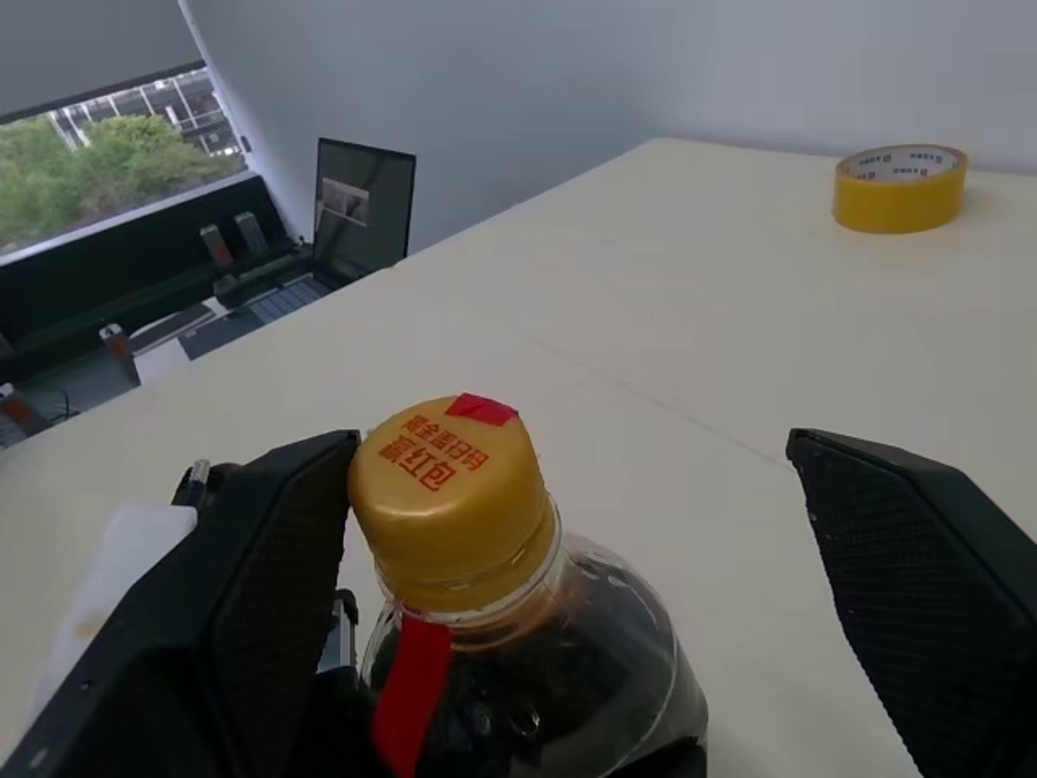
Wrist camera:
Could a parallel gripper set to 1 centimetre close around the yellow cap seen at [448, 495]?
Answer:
No.
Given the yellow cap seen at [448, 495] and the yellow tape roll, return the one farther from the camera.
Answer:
The yellow tape roll.
